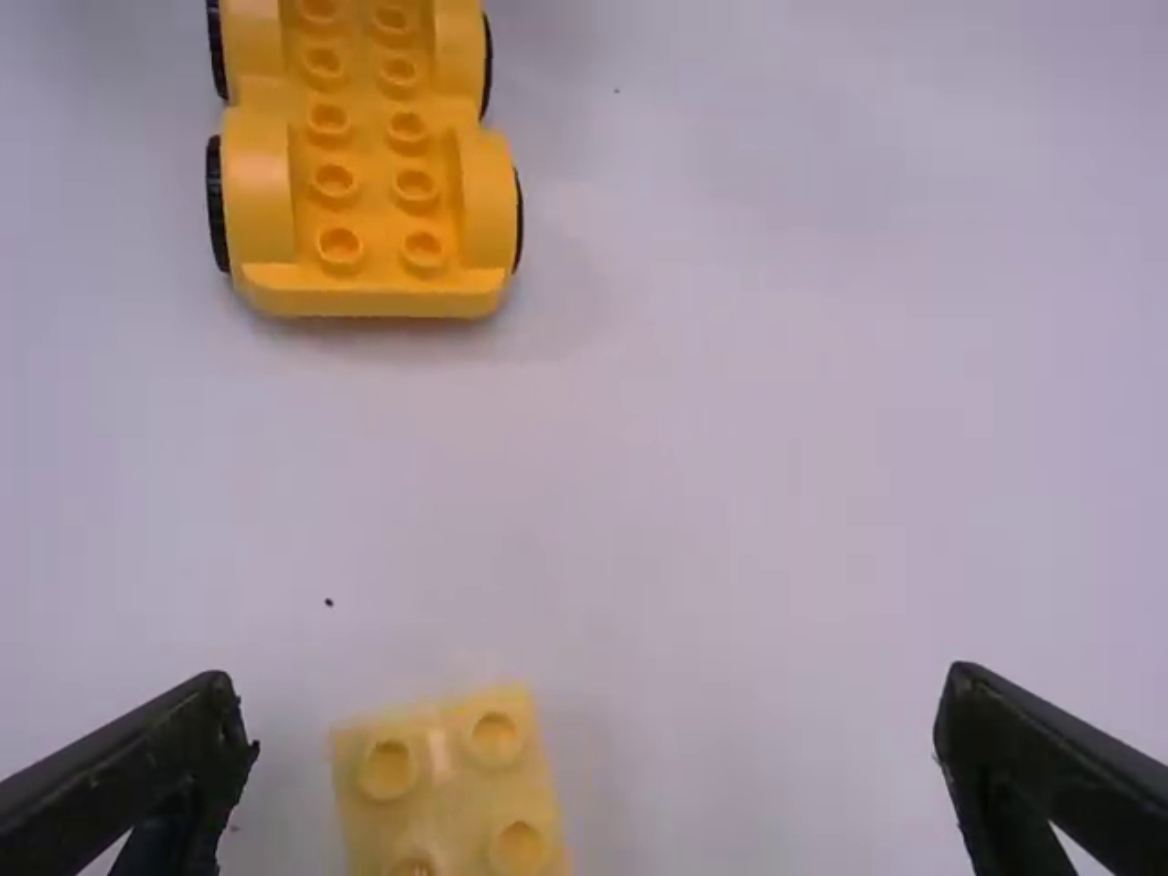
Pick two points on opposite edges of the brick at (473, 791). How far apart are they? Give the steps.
Real span: about 3.3 cm
Endpoints: (340, 816), (552, 777)
Span in pixels = sqrt((552 - 340)^2 + (816 - 777)^2) = 216 px
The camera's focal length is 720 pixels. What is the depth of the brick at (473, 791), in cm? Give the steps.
Distance from the camera = focal length * real span / span in pixels = 720 * 3.3 / 216 = 11.0 cm
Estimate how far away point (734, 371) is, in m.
0.186
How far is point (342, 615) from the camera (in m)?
0.134
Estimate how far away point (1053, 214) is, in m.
0.262
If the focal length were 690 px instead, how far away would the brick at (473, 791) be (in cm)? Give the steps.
Distance from the camera = focal length * real span / span in pixels = 690 * 3.3 / 216 = 10.5 cm
